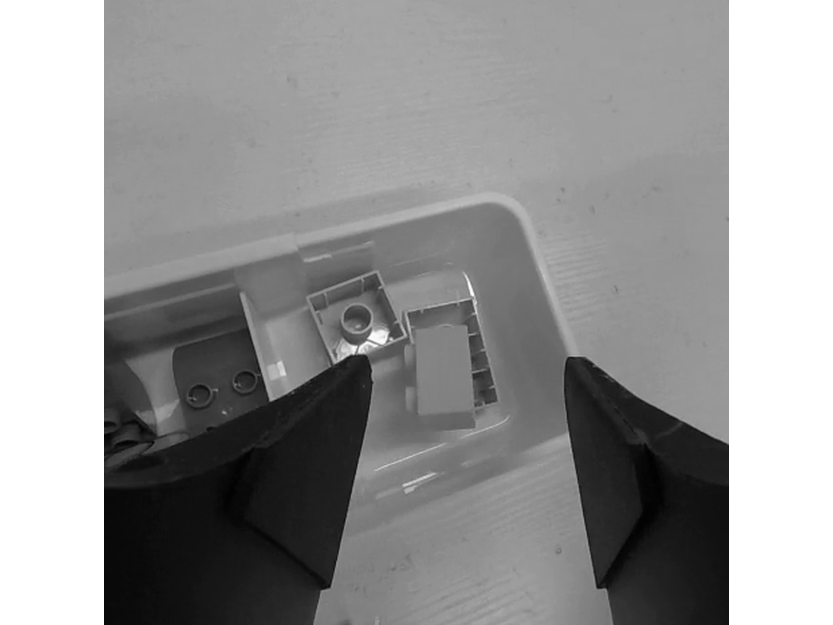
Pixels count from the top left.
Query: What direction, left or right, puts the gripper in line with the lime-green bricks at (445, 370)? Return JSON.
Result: {"estimate": "left"}
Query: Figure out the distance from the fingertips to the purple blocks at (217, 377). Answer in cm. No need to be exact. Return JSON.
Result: {"estimate_cm": 11}
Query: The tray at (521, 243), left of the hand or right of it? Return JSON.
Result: {"estimate": "right"}
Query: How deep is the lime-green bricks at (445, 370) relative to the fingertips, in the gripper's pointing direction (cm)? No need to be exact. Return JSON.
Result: {"estimate_cm": 2}
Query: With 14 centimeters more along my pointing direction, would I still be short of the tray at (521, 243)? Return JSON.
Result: {"estimate": false}
